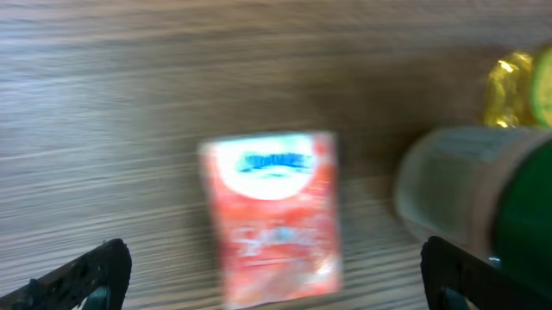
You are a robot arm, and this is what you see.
[request] If the green lid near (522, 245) slid into the red printed packet near (269, 171), which way would the red printed packet near (269, 171) get knocked from the camera's view, left or right?
[reply] left
[request] Suppose the green lid and the red printed packet near (269, 171) swapped positions. From the camera's view, which side of the red printed packet near (269, 171) would the green lid sit on, left or right?
[reply] left
